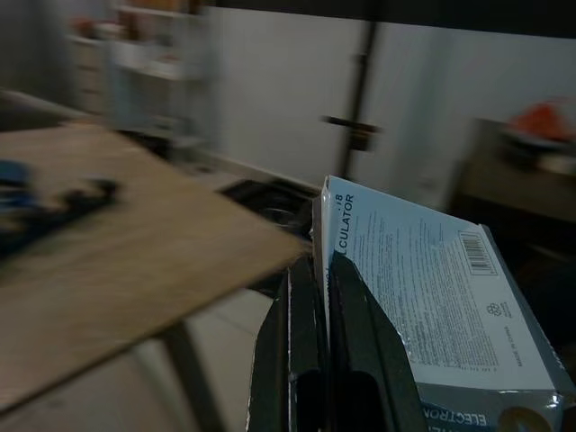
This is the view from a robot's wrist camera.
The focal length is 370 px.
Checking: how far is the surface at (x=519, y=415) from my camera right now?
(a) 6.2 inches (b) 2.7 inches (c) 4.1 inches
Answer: (c)
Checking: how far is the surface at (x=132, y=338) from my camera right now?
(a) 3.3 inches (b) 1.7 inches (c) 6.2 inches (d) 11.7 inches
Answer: (d)
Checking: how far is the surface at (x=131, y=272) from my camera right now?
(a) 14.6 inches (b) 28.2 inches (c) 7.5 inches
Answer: (a)
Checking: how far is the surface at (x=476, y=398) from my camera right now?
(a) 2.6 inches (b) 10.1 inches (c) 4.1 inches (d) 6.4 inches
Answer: (c)
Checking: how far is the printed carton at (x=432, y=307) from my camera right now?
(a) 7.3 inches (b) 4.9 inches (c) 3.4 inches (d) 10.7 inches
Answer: (b)
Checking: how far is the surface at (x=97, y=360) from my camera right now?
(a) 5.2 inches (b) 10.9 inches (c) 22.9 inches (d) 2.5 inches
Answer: (b)
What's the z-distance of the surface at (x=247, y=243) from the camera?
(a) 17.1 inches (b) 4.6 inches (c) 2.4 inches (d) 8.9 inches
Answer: (a)
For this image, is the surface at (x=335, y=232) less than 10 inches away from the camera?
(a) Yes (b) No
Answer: (a)
